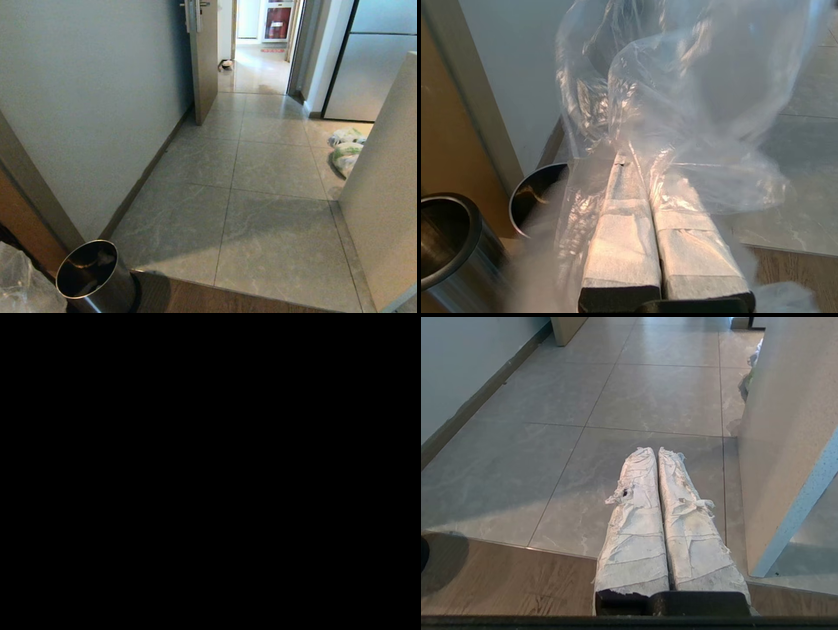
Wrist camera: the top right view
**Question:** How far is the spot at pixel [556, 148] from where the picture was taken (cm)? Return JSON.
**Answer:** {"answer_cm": 112.3}

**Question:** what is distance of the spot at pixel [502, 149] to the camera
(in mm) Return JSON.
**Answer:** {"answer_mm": 679}

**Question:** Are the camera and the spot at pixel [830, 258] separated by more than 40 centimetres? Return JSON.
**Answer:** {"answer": true}

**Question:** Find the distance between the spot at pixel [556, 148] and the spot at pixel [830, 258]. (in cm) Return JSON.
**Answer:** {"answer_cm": 88.3}

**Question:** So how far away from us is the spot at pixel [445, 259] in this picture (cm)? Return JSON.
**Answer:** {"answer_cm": 62.2}

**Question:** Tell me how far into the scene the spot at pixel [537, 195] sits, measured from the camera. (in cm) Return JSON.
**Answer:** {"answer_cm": 69.3}

